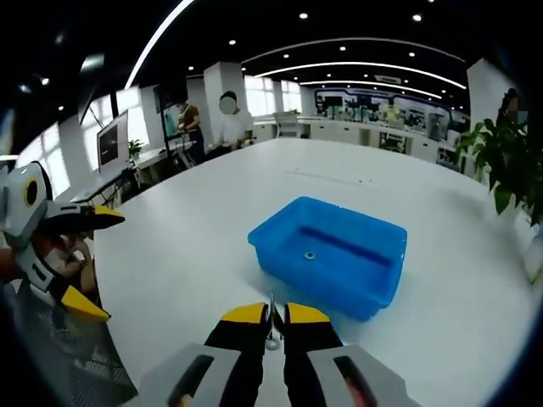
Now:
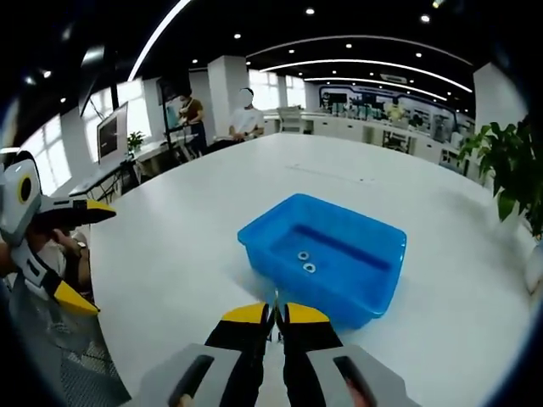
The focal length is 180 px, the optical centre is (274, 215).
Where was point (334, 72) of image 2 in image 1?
[329, 75]
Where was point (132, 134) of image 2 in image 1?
[131, 142]
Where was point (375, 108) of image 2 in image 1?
[370, 110]
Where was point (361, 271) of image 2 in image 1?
[366, 268]
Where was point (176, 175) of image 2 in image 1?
[177, 181]
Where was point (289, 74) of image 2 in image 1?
[285, 78]
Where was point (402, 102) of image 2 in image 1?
[397, 102]
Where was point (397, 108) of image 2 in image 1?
[393, 109]
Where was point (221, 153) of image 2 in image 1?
[221, 160]
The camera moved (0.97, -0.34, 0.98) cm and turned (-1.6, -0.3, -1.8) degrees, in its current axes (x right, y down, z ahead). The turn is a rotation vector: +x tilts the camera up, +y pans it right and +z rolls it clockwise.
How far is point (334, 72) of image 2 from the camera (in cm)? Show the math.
Same point in image 1: (329, 75)
Lens distortion: too large to triangulate
Estimated depth ≈ 388.9 cm
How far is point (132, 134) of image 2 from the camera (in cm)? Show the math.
Same point in image 1: (131, 142)
Lens distortion: too large to triangulate
Estimated depth ≈ 190.7 cm
